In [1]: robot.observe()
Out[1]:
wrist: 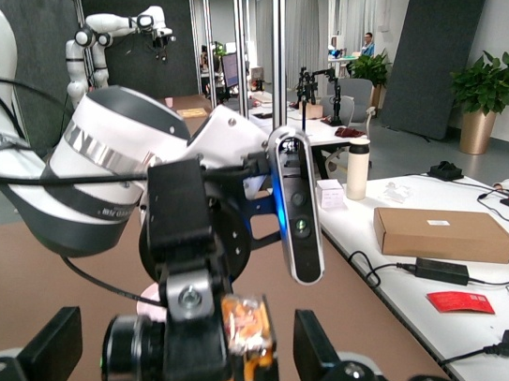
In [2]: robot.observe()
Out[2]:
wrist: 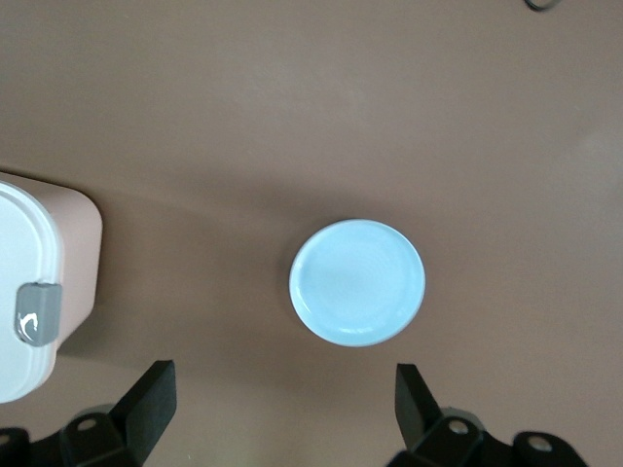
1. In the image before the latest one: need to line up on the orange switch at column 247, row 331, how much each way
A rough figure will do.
1 inch right and 1 inch down
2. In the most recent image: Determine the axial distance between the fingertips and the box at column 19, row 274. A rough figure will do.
8 inches
